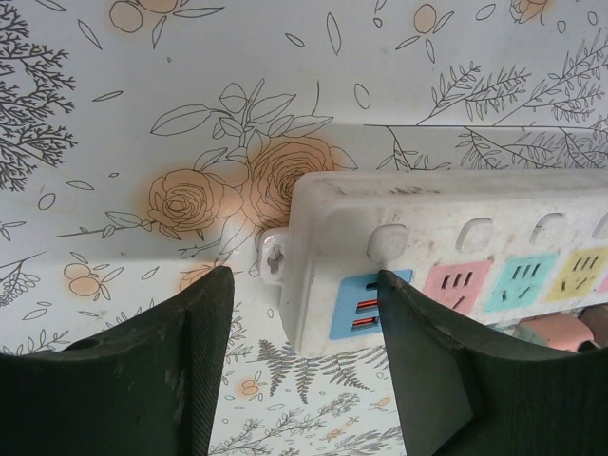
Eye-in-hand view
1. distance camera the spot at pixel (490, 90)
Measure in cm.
15.6 cm
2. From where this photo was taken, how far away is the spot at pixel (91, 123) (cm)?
11.7 cm
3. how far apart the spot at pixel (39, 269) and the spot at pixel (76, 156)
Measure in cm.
4.8 cm
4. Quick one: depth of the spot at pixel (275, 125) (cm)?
13.6 cm
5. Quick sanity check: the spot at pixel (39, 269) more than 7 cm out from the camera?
yes
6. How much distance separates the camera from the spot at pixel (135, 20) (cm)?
10.7 cm
